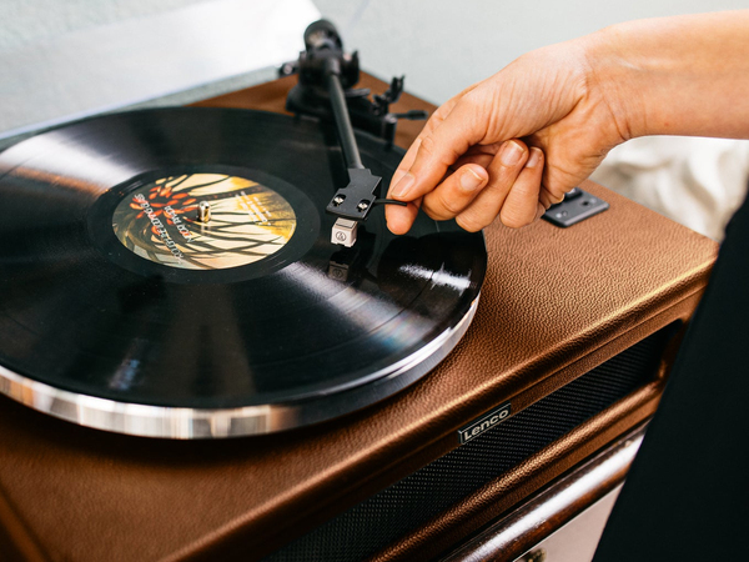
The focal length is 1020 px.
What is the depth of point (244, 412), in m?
0.441
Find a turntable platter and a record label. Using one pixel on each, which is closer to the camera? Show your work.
Turntable platter: pixel (186, 277), depth ≈ 52.1 cm
Record label: pixel (204, 221), depth ≈ 57.9 cm
Comparison: 52.1 < 57.9
Closer: turntable platter
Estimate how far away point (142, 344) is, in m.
0.474
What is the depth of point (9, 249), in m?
0.538
